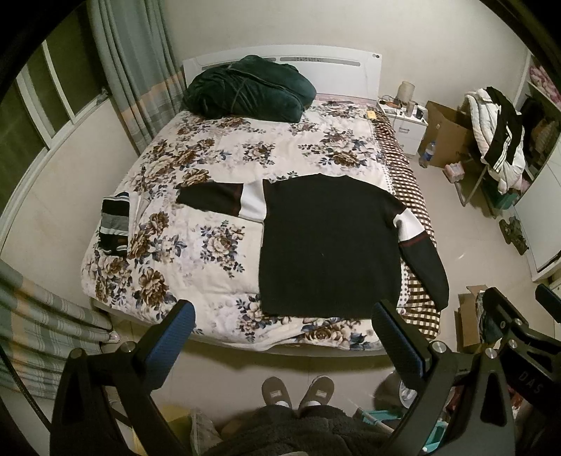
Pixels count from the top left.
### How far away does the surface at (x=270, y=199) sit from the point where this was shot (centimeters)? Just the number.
87.1

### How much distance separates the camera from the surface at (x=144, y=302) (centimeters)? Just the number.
68.6

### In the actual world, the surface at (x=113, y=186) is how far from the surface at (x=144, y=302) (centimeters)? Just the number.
94.6

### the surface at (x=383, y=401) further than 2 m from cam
No.

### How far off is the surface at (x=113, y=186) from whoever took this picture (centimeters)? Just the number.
109.1

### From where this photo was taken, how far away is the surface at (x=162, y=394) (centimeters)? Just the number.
82.0

